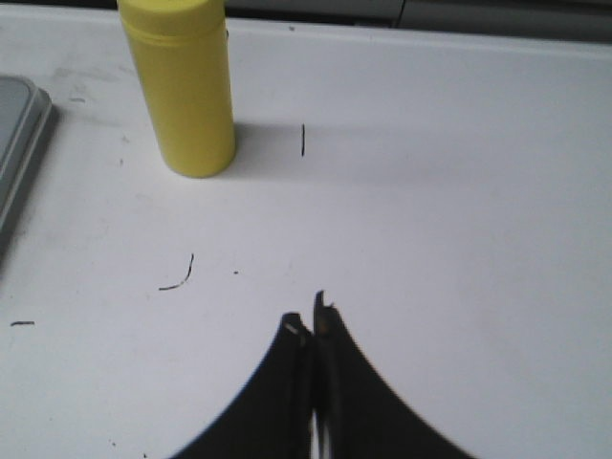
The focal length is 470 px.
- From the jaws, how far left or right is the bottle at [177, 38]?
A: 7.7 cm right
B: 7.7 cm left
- B
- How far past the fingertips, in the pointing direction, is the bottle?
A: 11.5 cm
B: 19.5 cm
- B
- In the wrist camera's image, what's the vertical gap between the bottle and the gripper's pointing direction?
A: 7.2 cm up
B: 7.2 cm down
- A
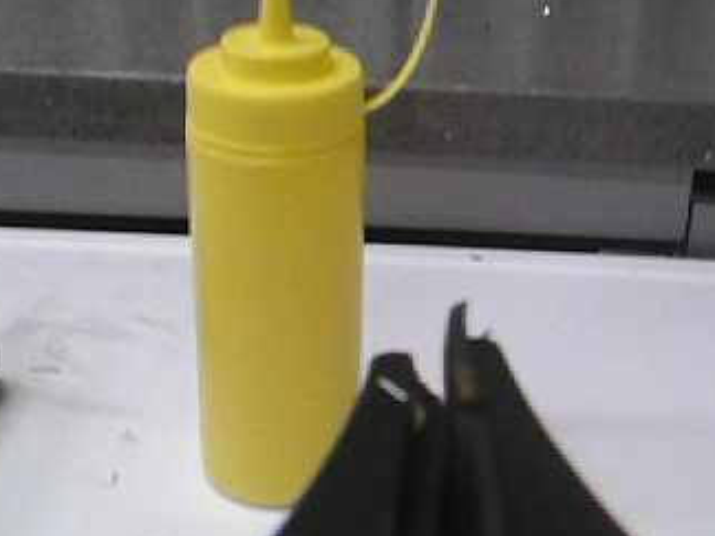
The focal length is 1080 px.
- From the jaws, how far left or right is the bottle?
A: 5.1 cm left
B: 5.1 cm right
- A
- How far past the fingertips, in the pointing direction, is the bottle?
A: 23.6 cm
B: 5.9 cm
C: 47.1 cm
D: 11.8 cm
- A
